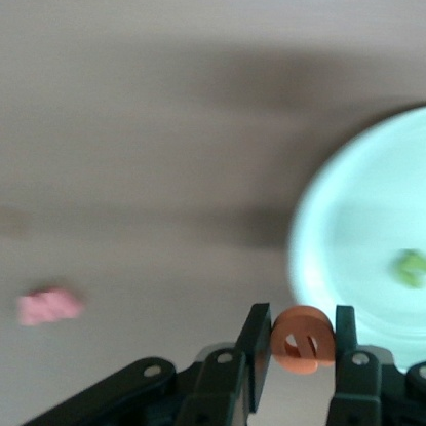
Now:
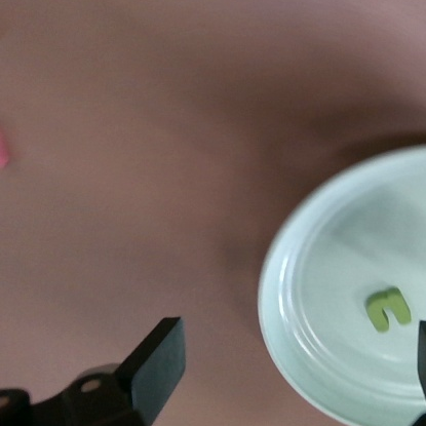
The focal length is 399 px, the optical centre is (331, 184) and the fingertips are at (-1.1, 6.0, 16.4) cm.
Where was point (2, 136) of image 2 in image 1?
[69, 291]
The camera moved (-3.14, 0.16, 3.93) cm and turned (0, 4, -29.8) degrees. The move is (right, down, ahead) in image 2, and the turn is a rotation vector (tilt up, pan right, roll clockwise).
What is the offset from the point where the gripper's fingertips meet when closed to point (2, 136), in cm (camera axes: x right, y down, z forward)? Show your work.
Same point in image 1: (69, 291)
Lens distortion: small
Without the rotation = (69, 291) rotated by (0, -4, 29.8) degrees = (8, 137)
Disparity in x = 8 - 2 = 6 px, too small to triangulate
Estimated depth ≈ 22.5 cm
Right of the camera ≈ -18.8 cm
Down from the camera ≈ -2.7 cm
From the fingertips = (right, down, depth) - fingertips = (-18.8, -2.7, 22.5) - (-1.1, 6.0, 16.4) = (-17.7, -8.7, 6.1) cm
Between the fingers? no
